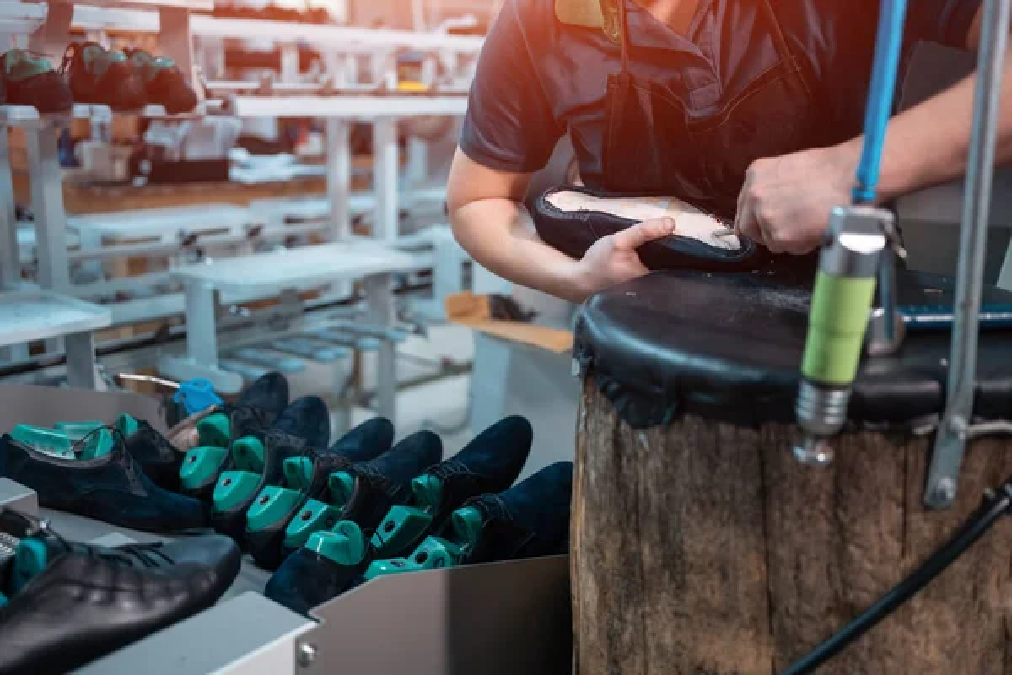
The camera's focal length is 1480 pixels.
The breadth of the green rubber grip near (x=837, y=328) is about 0.04 m.
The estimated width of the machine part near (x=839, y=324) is 0.04 m.
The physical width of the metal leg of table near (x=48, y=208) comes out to 0.06 m.
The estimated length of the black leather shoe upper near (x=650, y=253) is 0.26 m.
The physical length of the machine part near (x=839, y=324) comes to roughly 0.20 m.
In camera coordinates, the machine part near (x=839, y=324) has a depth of 1.15 m.
